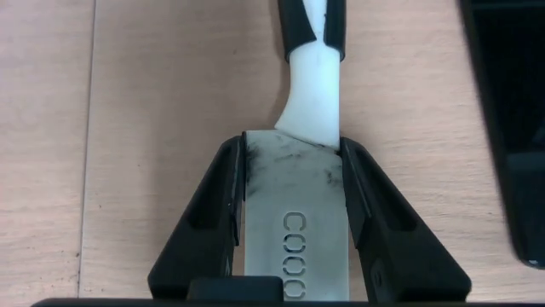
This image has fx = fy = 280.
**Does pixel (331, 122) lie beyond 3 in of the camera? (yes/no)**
Yes

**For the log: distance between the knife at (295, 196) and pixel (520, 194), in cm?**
Approximately 10.5 cm

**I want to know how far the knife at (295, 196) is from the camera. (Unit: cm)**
Approximately 11.8 cm

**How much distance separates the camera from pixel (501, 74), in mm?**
Approximately 133 mm

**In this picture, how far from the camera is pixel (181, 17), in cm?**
Approximately 15.9 cm

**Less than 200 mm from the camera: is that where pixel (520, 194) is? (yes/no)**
Yes

